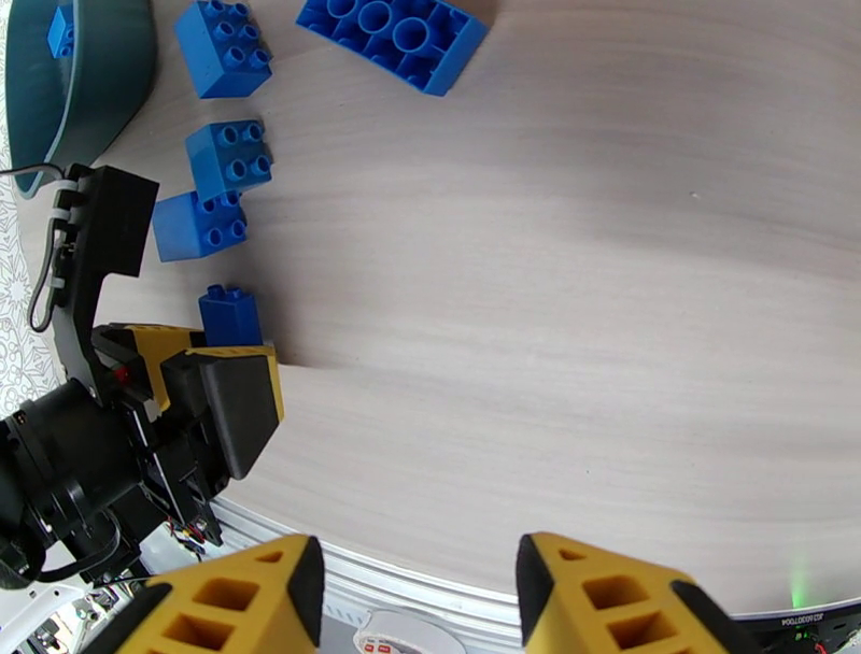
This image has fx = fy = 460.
[request] Should the gripper move to the right or to the left in order to pull away from the teal bin at (x=97, y=86)?
[reply] right
[request] To get to the long blue brick at (x=393, y=33), must the teal bin at (x=97, y=86) move right or left in the picture?
[reply] right
